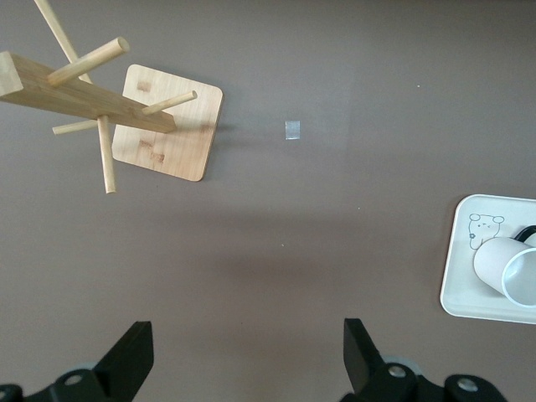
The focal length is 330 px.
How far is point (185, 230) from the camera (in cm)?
57.0
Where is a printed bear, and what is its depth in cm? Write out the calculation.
Pixel: (484, 226)
Endpoints: (469, 230), (497, 233)
Size in pixels = sqrt((497 - 469)**2 + (233 - 230)**2) = 28 px
Physical size ~ 4.8 cm
Depth = focal length * physical size / size in pixels = 330 * 4.8 / 28 = 56.6 cm
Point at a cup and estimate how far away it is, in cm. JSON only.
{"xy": [505, 261], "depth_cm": 48.5}
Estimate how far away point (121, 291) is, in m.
0.59
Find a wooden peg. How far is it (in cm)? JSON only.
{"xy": [118, 46], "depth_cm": 21.0}
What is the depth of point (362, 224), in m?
0.56
